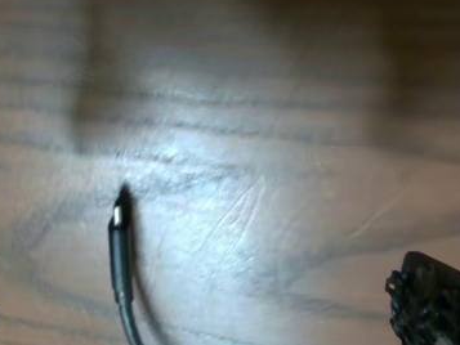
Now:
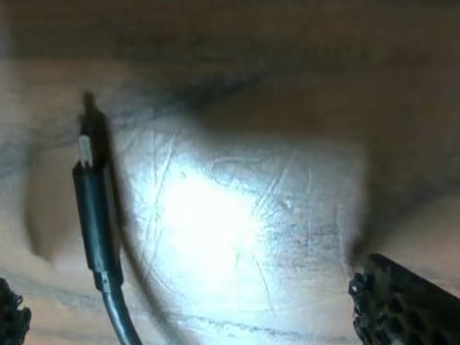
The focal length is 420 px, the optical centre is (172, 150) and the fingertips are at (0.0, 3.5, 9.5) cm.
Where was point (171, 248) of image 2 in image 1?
[166, 278]
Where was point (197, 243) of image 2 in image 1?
[184, 276]
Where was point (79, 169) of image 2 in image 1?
[111, 225]
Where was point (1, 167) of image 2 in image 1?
[58, 217]
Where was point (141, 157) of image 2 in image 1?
[152, 218]
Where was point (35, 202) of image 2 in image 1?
[79, 241]
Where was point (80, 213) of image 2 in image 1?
[110, 252]
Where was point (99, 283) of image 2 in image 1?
[118, 299]
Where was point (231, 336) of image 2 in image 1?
[205, 343]
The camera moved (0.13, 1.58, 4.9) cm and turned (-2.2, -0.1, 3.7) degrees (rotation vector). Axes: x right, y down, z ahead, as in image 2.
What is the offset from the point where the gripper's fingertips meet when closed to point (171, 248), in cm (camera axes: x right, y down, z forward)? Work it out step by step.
In image 1: (166, 278)
Lens distortion: small, but the parallax is too slight for a reliable depth
Depth: about 10.1 cm
Right of the camera = (x - centre x) * depth / focal length = (171 - 172) * 10.1 / 420 = 0.0 cm
Down from the camera = (y - centre y) * depth / focal length = (248 - 150) * 10.1 / 420 = 2.4 cm
From the fingertips = (right, down, depth) - fingertips = (0.0, 2.4, 10.1) - (0.0, 3.5, 9.5) = (0.0, -1.1, 0.6) cm
Between the fingers? maybe
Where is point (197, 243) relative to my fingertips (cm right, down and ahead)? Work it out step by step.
In image 1: (184, 276)
Lens distortion: small, but the parallax is too slight for a reliable depth
Depth: about 10.0 cm
Right of the camera = (x - centre x) * depth / focal length = (197 - 172) * 10.0 / 420 = 0.6 cm
Down from the camera = (y - centre y) * depth / focal length = (243 - 150) * 10.0 / 420 = 2.2 cm
From the fingertips = (right, down, depth) - fingertips = (0.6, 2.2, 10.0) - (0.0, 3.5, 9.5) = (0.6, -1.3, 0.5) cm
Between the fingers? maybe
